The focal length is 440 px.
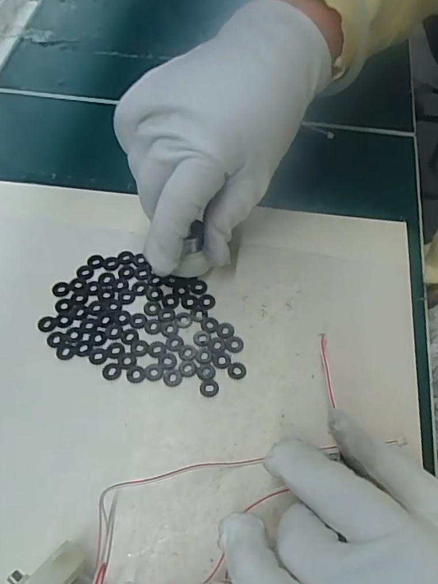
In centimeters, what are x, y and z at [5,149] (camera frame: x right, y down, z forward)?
(-15.7, -9.9, 36.1)

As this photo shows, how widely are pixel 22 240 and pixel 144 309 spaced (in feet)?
0.34

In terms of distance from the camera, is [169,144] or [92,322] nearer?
[169,144]

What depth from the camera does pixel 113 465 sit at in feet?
0.74

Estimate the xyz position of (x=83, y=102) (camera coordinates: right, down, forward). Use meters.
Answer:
(-0.106, -0.145, 0.391)

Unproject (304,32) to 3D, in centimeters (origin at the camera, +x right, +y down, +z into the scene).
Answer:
(4.8, -13.3, 25.7)

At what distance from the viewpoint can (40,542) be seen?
0.682ft

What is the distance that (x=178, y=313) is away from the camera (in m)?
0.28

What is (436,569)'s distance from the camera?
137 millimetres

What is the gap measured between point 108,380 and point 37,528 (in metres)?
0.08

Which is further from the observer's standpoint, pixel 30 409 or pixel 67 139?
pixel 67 139

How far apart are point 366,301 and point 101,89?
0.909ft

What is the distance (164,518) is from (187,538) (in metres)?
0.01

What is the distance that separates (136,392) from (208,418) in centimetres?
4.4

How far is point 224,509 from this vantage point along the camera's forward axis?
0.21m

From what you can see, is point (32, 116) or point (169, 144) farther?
point (32, 116)

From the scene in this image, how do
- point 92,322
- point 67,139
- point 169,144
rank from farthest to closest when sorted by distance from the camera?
point 67,139 > point 92,322 > point 169,144

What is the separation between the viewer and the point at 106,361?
0.26m

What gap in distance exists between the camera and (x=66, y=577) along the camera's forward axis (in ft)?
0.57

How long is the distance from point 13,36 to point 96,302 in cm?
29.7

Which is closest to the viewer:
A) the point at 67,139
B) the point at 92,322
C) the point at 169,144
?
the point at 169,144

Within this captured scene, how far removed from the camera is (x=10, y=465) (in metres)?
0.23

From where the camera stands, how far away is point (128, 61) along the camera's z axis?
420mm
